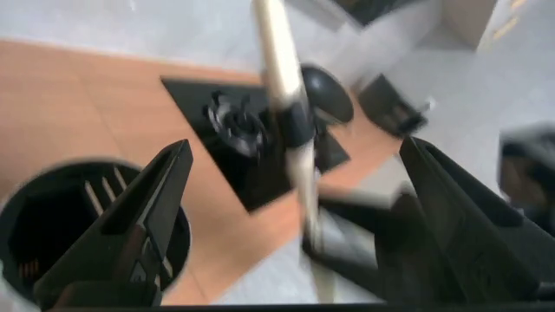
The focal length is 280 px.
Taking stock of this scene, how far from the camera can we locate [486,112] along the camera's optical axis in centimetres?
169.5

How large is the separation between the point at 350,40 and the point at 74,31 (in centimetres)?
103.9

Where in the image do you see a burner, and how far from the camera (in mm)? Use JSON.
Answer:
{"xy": [230, 121], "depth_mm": 689}

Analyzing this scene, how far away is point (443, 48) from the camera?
174.5 centimetres

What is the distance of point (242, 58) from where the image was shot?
924mm

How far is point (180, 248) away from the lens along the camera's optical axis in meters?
0.259

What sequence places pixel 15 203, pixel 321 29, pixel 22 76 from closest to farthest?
pixel 15 203
pixel 22 76
pixel 321 29

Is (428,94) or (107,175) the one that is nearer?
(107,175)

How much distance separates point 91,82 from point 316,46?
2.714 ft

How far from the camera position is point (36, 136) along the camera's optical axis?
40.9cm

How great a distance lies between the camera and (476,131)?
174.0cm

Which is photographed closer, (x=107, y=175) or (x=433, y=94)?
(x=107, y=175)

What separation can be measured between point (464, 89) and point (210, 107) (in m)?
1.695

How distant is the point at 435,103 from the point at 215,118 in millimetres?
1656

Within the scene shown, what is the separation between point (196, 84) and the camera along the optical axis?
74.6cm

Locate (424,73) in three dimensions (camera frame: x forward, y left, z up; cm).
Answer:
(182.5, -94.6, 55.9)

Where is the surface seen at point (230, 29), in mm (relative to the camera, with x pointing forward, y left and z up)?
(814, 139, 374)

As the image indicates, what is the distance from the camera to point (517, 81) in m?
1.601
